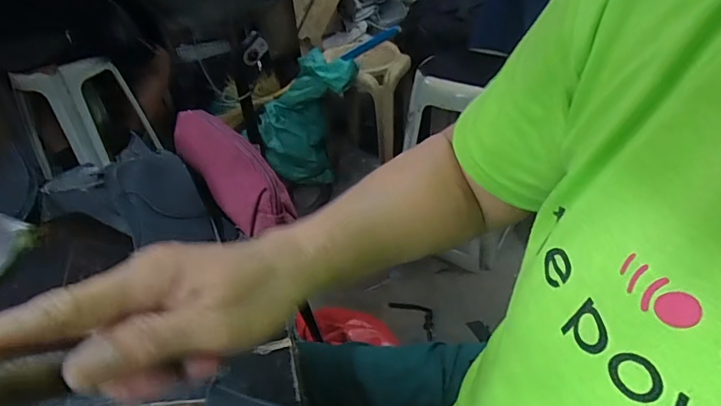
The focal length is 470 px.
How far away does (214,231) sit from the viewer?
48.6 cm

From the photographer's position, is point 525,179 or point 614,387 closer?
point 614,387

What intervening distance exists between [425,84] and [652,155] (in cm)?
100.5

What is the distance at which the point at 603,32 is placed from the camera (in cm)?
21.3

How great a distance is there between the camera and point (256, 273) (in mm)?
227

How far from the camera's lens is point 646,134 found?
19.4cm

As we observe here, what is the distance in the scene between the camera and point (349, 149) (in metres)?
1.749

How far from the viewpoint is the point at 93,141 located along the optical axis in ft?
5.600

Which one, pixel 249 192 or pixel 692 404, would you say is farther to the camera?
pixel 249 192

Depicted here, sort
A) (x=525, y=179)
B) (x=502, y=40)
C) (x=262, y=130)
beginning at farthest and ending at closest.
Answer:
(x=262, y=130), (x=502, y=40), (x=525, y=179)

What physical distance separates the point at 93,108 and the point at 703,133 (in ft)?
6.080

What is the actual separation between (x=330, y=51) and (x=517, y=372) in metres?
1.412

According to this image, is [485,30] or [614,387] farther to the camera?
[485,30]

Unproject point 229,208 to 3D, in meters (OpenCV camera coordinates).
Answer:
(-0.141, 0.005, 0.504)

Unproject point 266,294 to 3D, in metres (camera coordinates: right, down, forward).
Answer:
(-0.046, 0.044, 0.226)

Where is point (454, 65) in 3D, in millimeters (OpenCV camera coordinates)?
(236, -344, 1169)

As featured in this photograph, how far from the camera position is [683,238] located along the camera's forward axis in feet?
0.565

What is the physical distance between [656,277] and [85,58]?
184.8 centimetres

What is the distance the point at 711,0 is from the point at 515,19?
1072 mm

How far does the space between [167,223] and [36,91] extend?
4.686ft

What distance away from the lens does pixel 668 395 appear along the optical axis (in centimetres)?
18.2

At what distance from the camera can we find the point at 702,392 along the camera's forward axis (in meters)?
0.175

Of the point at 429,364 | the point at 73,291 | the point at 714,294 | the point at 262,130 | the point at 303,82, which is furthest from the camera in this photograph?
the point at 262,130
